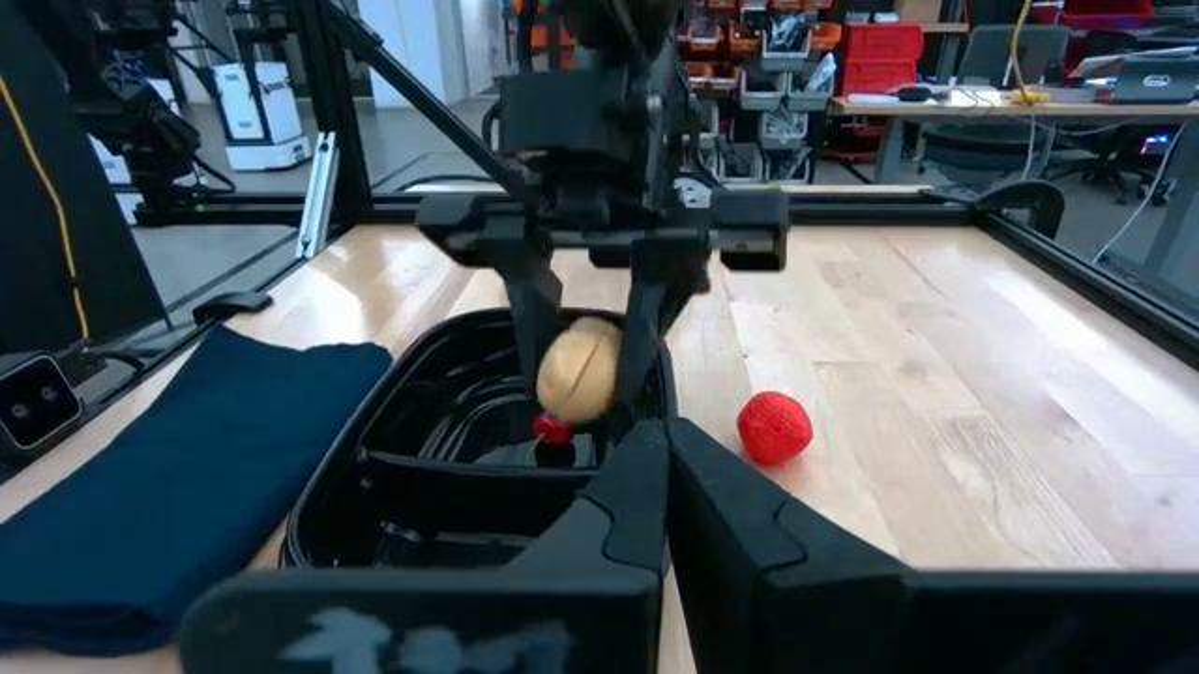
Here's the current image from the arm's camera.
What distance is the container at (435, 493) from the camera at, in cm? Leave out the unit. 27.8
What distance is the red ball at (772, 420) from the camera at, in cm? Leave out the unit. 32.3
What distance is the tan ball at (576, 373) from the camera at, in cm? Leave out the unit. 27.0
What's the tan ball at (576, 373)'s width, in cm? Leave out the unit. 3.4
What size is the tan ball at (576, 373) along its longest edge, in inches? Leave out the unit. 2.0
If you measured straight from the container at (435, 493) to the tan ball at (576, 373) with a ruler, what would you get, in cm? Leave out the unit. 8.6
